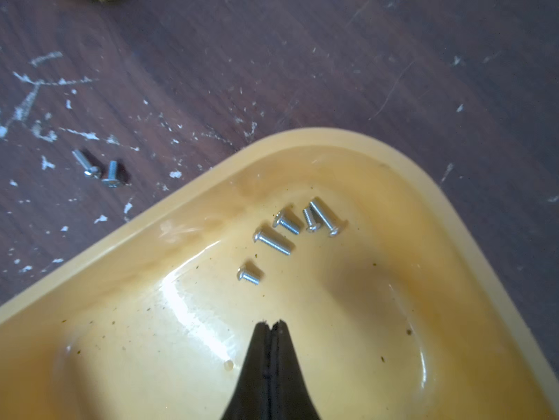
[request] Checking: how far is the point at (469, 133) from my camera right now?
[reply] Approximately 14.0 cm.
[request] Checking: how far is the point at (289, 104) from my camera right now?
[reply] Approximately 14.4 cm.
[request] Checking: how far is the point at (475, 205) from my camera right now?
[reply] Approximately 13.9 cm.
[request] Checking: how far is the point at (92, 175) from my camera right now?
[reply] Approximately 15.0 cm.
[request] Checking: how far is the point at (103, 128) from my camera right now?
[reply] Approximately 15.0 cm.
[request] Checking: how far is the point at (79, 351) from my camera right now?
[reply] Approximately 14.9 cm.
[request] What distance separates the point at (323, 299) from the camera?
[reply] Approximately 14.2 cm.
